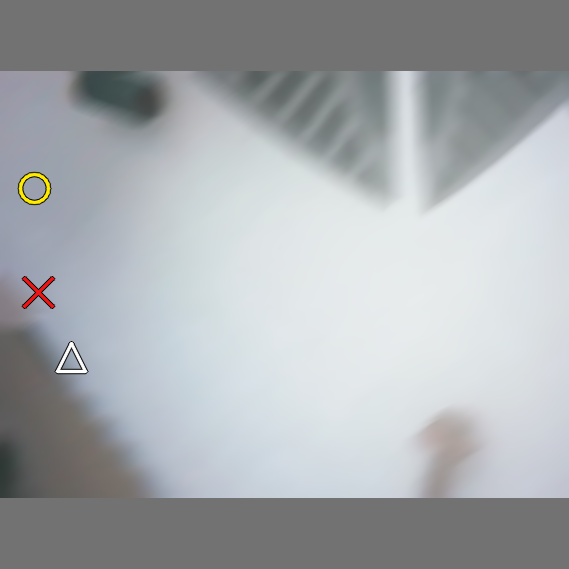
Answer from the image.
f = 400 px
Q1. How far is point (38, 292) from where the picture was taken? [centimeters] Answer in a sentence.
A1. The camera is separated from point (38, 292) by 22.6 centimetres.

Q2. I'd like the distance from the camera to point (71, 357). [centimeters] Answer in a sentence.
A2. From the lens, point (71, 357) is about 23.3 centimetres away.

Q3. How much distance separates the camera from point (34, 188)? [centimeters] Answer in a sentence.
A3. Relative to the camera, point (34, 188) sits at a depth of 22.2 centimetres.

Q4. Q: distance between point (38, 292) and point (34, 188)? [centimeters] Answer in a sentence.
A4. Taking depth into account, point (38, 292) and point (34, 188) are 5.7 centimetres apart.

